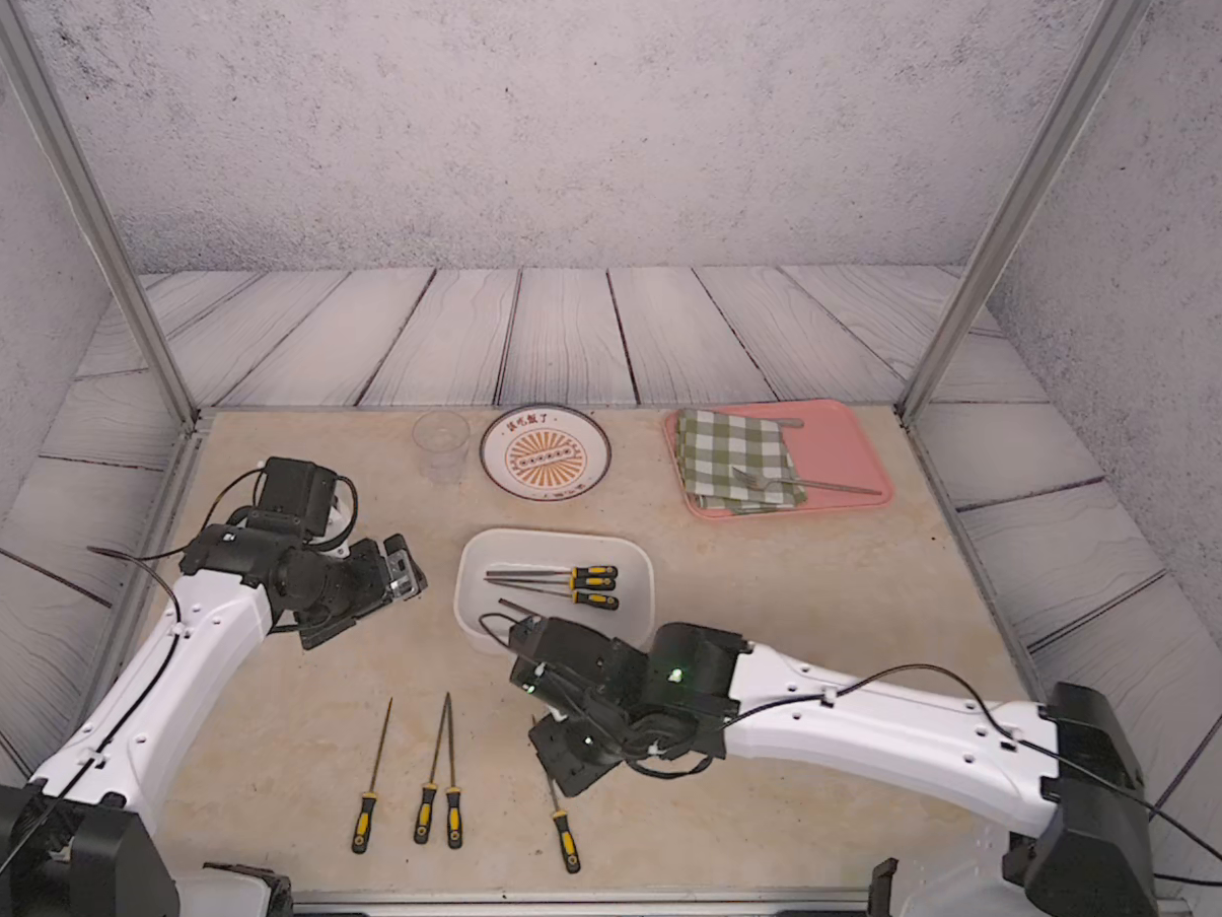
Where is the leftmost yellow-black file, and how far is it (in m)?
(364, 829), 0.820 m
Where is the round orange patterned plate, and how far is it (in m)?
(543, 450), 1.179 m
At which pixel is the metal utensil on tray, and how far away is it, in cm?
(750, 481), 112.5 cm
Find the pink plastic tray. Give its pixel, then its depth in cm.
(836, 463), 116.1 cm
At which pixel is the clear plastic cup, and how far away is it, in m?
(440, 439), 1.149 m
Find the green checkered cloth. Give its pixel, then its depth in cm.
(710, 446), 116.7 cm
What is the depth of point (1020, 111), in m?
0.917
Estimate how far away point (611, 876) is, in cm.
80.2
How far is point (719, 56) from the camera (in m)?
0.874
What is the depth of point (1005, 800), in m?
0.426
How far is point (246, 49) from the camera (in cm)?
86.2
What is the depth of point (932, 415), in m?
1.224
